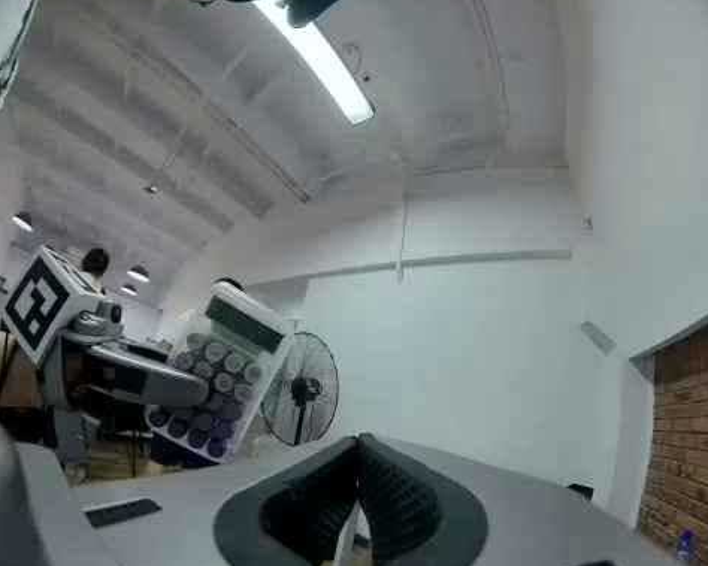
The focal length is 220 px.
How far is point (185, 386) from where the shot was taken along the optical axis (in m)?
0.150

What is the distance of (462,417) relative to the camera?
1.249 meters

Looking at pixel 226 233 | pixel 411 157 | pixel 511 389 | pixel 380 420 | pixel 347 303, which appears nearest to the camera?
pixel 511 389

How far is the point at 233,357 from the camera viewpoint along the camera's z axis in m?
0.187

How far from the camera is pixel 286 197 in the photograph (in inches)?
162.86

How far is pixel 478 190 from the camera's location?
2015 millimetres

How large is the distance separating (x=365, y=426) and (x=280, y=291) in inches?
92.37

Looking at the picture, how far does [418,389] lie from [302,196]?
3.296m

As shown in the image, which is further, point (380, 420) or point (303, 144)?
point (303, 144)

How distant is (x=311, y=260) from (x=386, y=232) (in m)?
1.030

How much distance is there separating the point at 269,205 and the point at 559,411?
519.5cm

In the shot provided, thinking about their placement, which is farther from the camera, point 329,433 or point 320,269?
point 320,269

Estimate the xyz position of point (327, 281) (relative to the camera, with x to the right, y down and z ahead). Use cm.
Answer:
(-30.1, -2.0, 260.4)

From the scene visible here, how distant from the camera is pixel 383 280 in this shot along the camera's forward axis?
7.180 feet

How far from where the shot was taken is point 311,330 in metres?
2.380

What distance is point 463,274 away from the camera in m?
1.770

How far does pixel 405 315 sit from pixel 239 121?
9.741 ft

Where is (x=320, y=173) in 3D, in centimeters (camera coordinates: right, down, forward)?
(-50.6, -167.2, 334.3)

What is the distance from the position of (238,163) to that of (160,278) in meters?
5.654

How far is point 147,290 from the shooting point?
621.7 centimetres

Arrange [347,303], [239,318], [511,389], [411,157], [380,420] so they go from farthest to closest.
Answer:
[411,157], [347,303], [380,420], [511,389], [239,318]

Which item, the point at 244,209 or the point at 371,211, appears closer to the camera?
the point at 371,211

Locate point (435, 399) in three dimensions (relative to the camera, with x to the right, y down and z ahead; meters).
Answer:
(0.584, 0.813, 1.405)
